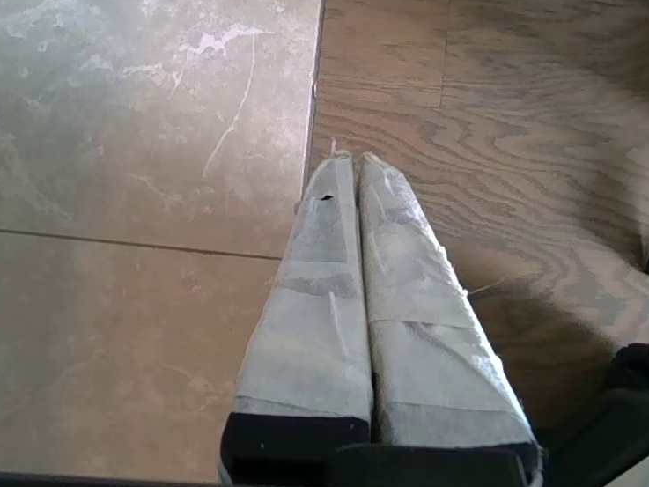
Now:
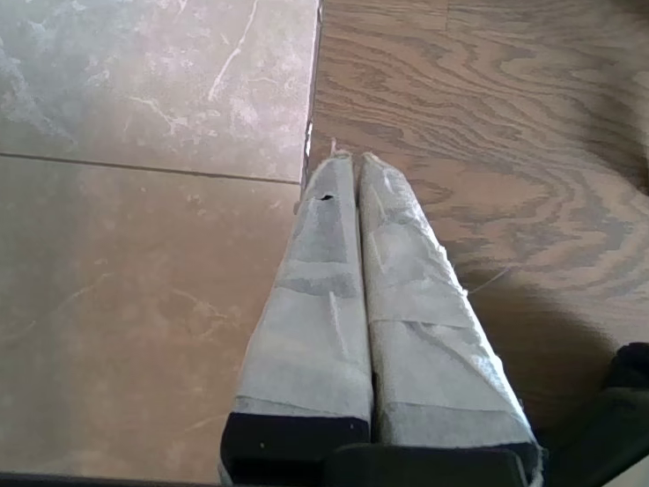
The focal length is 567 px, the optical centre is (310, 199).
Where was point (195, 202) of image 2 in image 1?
[189, 278]
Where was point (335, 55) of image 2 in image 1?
[330, 132]
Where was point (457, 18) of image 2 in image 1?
[451, 94]
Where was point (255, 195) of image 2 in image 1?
[250, 272]
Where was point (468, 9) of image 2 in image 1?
[463, 85]
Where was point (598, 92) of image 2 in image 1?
[592, 169]
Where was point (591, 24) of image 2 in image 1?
[585, 101]
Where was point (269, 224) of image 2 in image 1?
[264, 300]
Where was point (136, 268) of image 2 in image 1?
[131, 344]
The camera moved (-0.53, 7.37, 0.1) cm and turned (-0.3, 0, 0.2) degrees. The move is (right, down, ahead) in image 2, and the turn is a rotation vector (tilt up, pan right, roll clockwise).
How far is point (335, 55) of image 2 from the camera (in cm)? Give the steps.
Match in image 1: (330, 132)
Lens distortion: small
Corrected for the turn = (330, 132) rotated by (0.3, 0, -0.2) degrees = (330, 129)
Shift in y = 129 - 55 = 74 px
Pixels from centre = 129 - 199 = -70 px
Depth = (focal length * move down - pixels from centre * move ahead) / shift = (567 * 7.37 - (-70) * 0.1) / 74 = (4178.79 - (-7)) / 74 = 4185.79 / 74 = 56.6 cm
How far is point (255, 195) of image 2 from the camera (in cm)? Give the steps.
Match in image 1: (250, 272)
Lens distortion: small
Corrected for the turn = (250, 272) rotated by (0.3, 0, -0.2) degrees = (250, 269)
Shift in y = 269 - 195 = 74 px
Pixels from centre = 269 - 199 = 70 px
Depth = (focal length * move down - pixels from centre * move ahead) / shift = (567 * 7.37 - 70 * 0.1) / 74 = (4178.79 - 7) / 74 = 4171.79 / 74 = 56.4 cm
